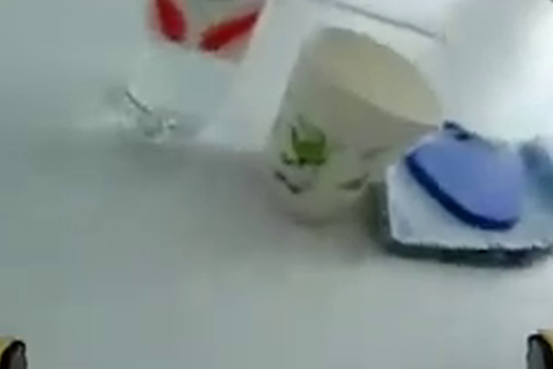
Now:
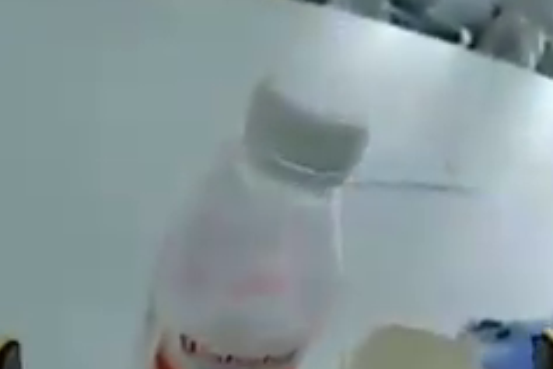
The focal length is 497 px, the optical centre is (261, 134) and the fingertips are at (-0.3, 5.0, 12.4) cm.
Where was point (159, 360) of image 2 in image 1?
out of view
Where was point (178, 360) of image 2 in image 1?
out of view
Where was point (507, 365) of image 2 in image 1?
[464, 154]
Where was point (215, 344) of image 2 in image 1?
out of view
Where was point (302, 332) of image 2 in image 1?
out of view
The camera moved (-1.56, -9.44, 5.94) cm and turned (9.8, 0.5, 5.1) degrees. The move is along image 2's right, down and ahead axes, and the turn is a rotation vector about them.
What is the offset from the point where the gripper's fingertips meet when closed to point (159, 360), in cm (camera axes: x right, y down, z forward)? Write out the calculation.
Same point in image 1: out of view, so can't triangulate
Depth by eye ~ 14.6 cm
Right of the camera ~ -3.3 cm
Down from the camera ~ 7.3 cm
Offset = (right, down, depth) - fingertips = (-3.3, 7.3, 14.6) - (-0.3, 5.0, 12.4) = (-3.0, 2.3, 2.2) cm
If I closed now, would that point be between the fingertips? no
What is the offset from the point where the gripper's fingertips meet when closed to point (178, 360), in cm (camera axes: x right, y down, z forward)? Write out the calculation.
Same point in image 1: out of view, so can't triangulate
Depth by eye ~ 13.9 cm
Right of the camera ~ -2.5 cm
Down from the camera ~ 6.9 cm
Offset = (right, down, depth) - fingertips = (-2.5, 6.9, 13.9) - (-0.3, 5.0, 12.4) = (-2.2, 1.9, 1.5) cm
If I closed now, would that point be between the fingertips? no
